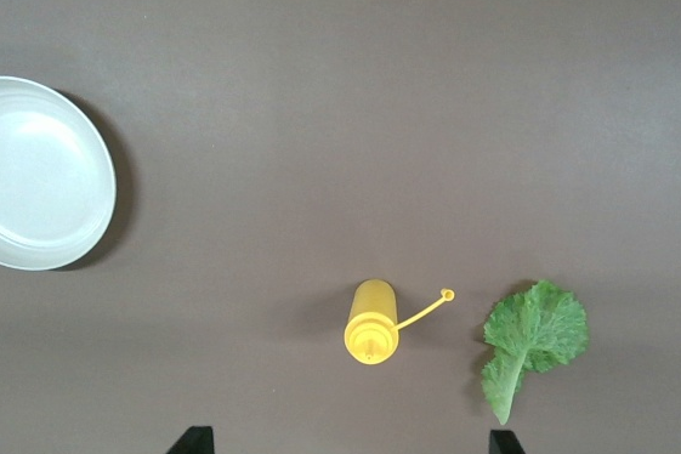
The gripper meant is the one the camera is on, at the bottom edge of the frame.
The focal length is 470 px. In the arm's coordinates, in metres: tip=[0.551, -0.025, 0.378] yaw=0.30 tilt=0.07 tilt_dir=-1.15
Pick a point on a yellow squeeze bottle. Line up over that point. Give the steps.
Yellow squeeze bottle: pixel (372, 335)
Spot straight below the gripper: (371, 262)
Error right in the image: about 0.003 m
Error up in the image: about -0.039 m
Image right, in the arm's axes = (cos(yaw), sin(yaw)) = (cos(0.30), sin(0.30)) = (0.955, 0.296)
Image up, in the arm's axes = (-sin(yaw), cos(yaw)) = (-0.296, 0.955)
Move = error right * image right + error up * image up = 0.003 * (0.955, 0.296) + (-0.039) * (-0.296, 0.955) = (0.014, -0.036) m
Goal = tip + move = (0.551, -0.025) + (0.014, -0.036) = (0.565, -0.061) m
Distance to move = sqrt(0.014^2 + (-0.036)^2) = 0.039 m
Lined up before the move (within 0.02 m)? 0.039 >= 0.02, so no
